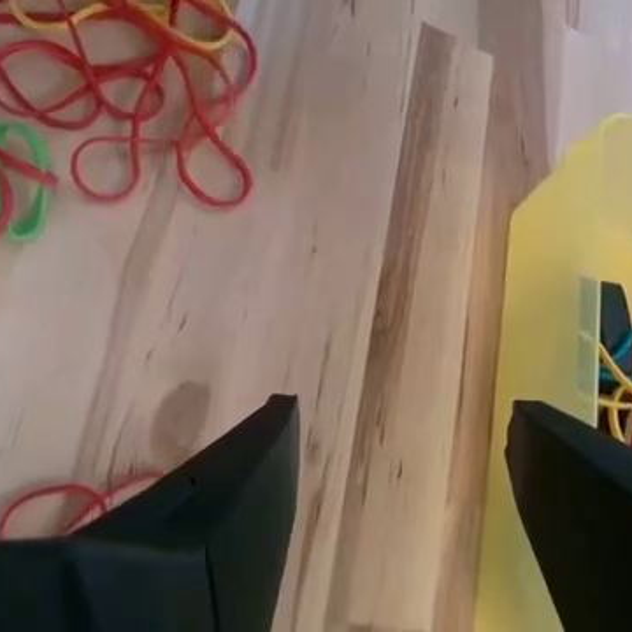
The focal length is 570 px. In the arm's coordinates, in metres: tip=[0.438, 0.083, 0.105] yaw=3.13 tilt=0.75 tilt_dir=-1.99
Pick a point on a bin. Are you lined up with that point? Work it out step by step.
Bin: at (555, 351)
Where the gripper would land, going straight down: (281, 456)
Error right in the picture: about 0.094 m
Error up in the picture: about 0.037 m
Picture right, in the arm's axes = (cos(yaw), sin(yaw)) = (cos(3.13), sin(3.13)) = (-1.000, 0.012)
Picture up, in the arm's axes = (-sin(yaw), cos(yaw)) = (-0.012, -1.000)
Move = error right * picture right + error up * picture up = 0.094 * (-1.000, 0.012) + 0.037 * (-0.012, -1.000) = (-0.094, -0.036) m
Target = tip + move = (0.438, 0.083) + (-0.094, -0.036) = (0.344, 0.047) m
Distance to move = sqrt((-0.094)^2 + (-0.036)^2) = 0.101 m
Lined up (within 0.02 m)? 0.101 >= 0.02, so no
